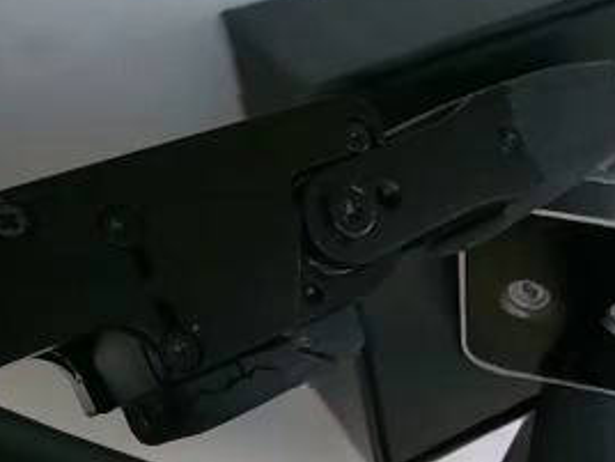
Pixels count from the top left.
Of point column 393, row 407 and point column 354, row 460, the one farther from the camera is point column 354, row 460.
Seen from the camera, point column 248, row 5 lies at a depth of 15.1 cm.
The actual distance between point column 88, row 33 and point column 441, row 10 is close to 5.2 cm.
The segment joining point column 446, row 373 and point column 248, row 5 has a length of 7.0 cm.
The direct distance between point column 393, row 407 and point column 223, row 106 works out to 5.9 cm.
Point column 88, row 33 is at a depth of 14.3 cm.
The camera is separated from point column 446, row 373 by 16.0 cm.
